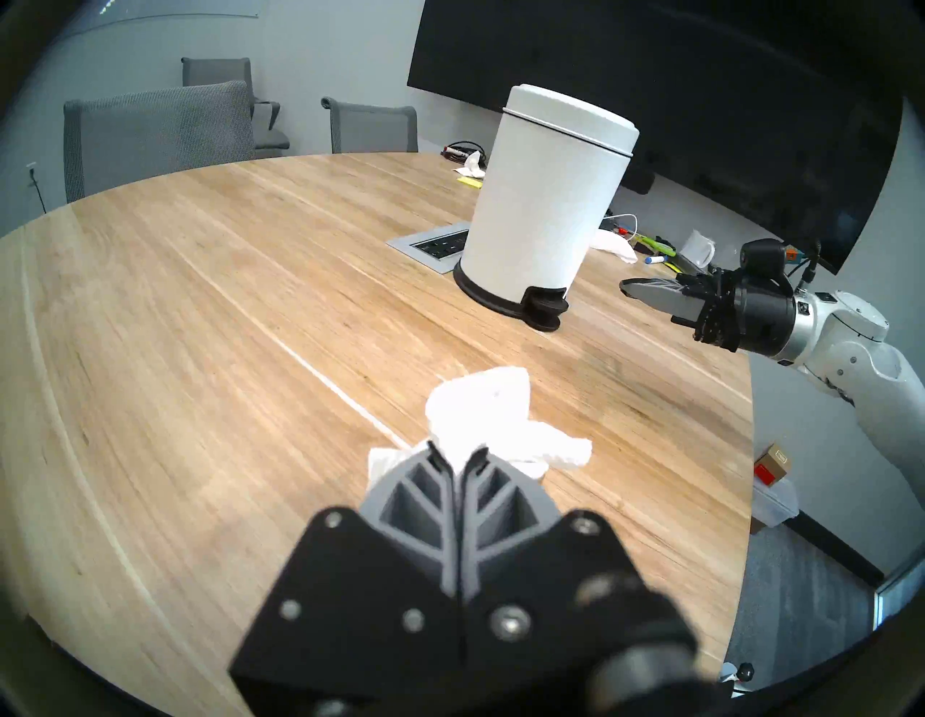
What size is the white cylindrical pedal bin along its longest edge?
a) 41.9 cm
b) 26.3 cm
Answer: b) 26.3 cm
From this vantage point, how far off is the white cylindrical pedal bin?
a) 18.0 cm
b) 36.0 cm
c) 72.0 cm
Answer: b) 36.0 cm
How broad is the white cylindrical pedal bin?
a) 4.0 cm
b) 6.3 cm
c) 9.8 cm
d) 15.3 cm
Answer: d) 15.3 cm
